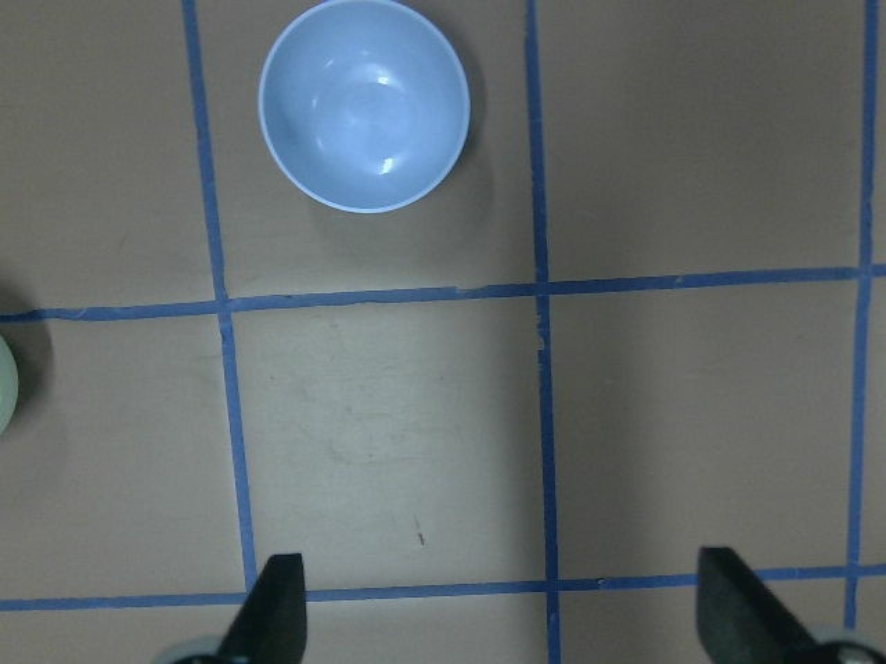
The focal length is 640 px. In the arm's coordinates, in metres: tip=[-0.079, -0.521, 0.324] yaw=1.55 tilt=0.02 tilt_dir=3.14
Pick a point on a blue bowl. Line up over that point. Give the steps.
Blue bowl: at (364, 100)
Spot straight below the gripper: (466, 366)
Error right in the image ~ -0.069 m
Error up in the image ~ 0.195 m
Image right, in the arm's axes = (cos(yaw), sin(yaw)) = (cos(1.55), sin(1.55)) = (0.021, 1.000)
Image up, in the arm's axes = (-sin(yaw), cos(yaw)) = (-1.000, 0.021)
Move = error right * image right + error up * image up = -0.069 * (0.021, 1.000) + 0.195 * (-1.000, 0.021) = (-0.196, -0.065) m
Target = tip + move = (-0.079, -0.521) + (-0.196, -0.065) = (-0.275, -0.586) m
Length of the move = sqrt((-0.196)**2 + (-0.065)**2) = 0.206 m
Lined up before the move (within 0.02 m)? 0.206 >= 0.02, so no
